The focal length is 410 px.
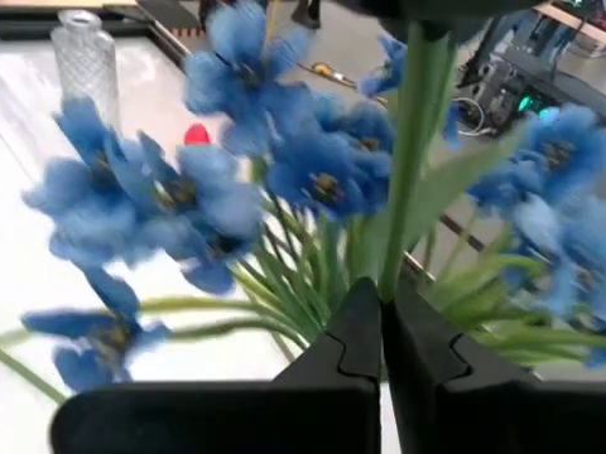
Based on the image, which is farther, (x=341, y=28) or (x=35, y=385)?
(x=341, y=28)

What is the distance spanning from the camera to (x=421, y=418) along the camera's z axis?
67 mm

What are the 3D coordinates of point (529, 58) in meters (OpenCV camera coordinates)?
(1.502, -1.119, 2.563)

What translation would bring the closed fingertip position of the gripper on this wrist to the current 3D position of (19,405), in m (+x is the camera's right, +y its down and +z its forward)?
(-0.214, 0.103, 0.189)

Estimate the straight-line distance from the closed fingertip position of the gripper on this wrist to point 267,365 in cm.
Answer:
26.9

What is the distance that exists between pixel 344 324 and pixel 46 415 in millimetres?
306

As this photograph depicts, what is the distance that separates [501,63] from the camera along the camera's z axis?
2.687m

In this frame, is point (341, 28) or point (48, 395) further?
point (341, 28)

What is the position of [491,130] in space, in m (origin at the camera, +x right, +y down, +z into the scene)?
(1.360, -0.697, 2.820)

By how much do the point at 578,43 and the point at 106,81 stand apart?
2875mm

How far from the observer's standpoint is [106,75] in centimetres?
45.6

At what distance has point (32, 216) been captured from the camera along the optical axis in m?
0.413

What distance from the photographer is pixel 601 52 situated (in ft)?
8.170

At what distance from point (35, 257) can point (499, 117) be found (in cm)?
308.3

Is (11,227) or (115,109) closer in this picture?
(11,227)

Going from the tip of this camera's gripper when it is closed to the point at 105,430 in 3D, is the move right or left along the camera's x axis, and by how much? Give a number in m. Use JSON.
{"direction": "left", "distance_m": 0.039}

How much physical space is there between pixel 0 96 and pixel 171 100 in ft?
0.638

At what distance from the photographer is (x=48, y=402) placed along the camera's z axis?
11.85 inches

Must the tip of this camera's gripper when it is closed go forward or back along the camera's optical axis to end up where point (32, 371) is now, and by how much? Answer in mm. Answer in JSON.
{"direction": "forward", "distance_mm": 206}

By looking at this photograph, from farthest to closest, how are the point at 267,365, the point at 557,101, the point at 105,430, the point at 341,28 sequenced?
the point at 341,28, the point at 557,101, the point at 267,365, the point at 105,430

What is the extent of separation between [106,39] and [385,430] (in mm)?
466

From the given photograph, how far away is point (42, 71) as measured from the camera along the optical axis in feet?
1.922

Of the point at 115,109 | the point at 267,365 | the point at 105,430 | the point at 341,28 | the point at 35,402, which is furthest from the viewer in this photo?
the point at 341,28

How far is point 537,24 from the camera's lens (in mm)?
2560

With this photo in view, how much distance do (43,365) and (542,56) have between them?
3.130m

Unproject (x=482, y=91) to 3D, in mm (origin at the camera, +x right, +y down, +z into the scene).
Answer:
(1339, -1011, 2917)

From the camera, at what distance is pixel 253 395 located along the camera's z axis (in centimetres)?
3.5
